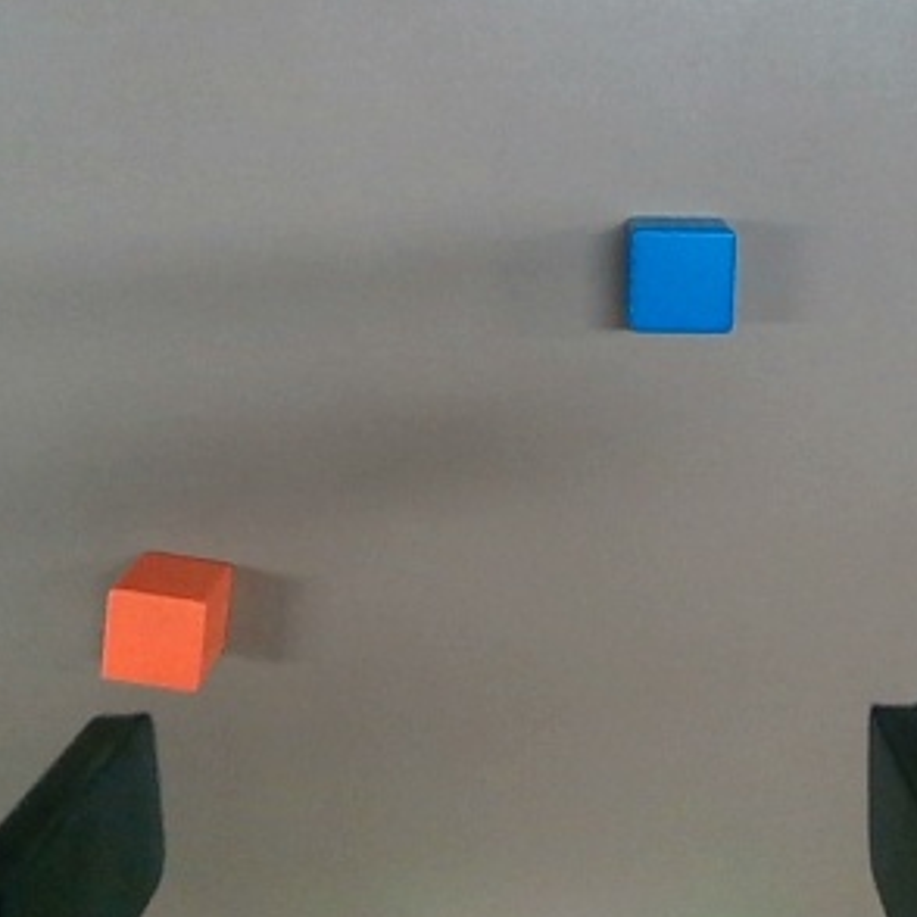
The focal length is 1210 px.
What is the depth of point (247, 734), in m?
0.664
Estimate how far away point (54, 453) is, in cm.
63.5
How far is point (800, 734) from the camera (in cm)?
66.4
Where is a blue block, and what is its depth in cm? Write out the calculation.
Pixel: (681, 260)
Opposite edges: (681, 219), (681, 332)
Span in the image = 332 - 219 = 113 px
Actual span ≈ 5.3 cm
Distance = focal length · actual span / span in the image = 1210 · 5.3 / 113 = 56.8 cm
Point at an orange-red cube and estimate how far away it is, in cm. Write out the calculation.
Pixel: (173, 597)
Opposite edges: (157, 684), (177, 557)
Span in the image = √((177 - 157)² + (684 - 557)²) = 129 px
Actual span ≈ 6.4 cm
Distance = focal length · actual span / span in the image = 1210 · 6.4 / 129 = 60.0 cm
